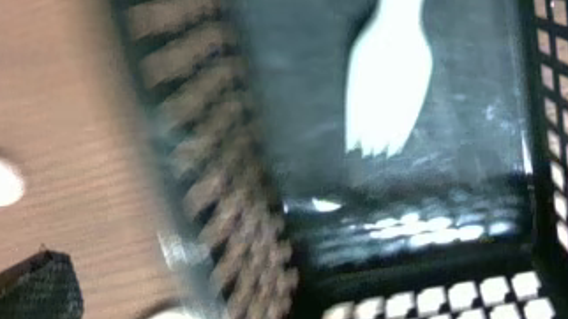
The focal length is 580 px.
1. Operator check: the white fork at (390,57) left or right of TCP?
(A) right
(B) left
A
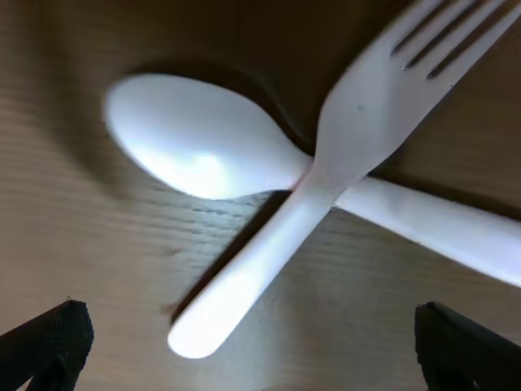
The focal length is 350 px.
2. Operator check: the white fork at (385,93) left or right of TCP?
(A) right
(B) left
A
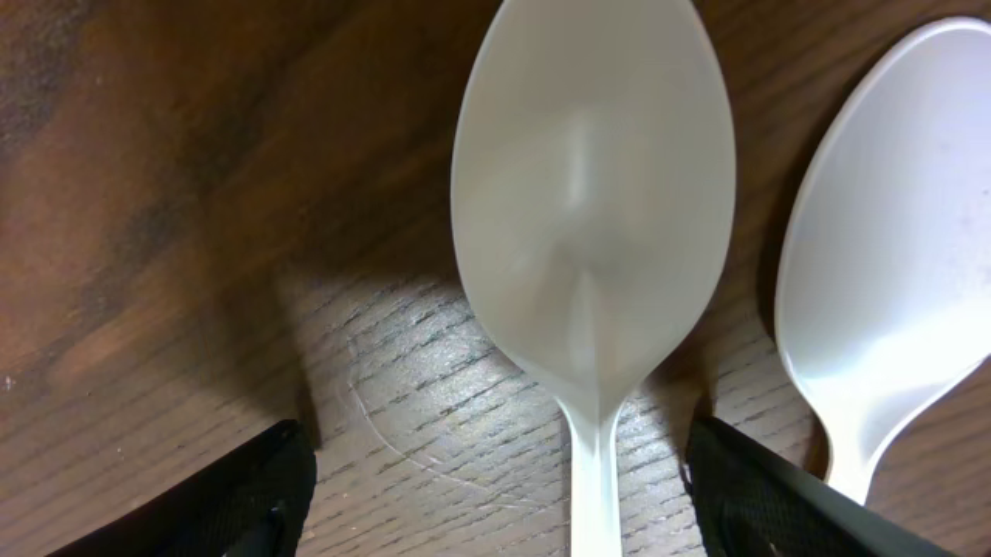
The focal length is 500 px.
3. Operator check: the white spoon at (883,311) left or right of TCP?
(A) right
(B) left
A
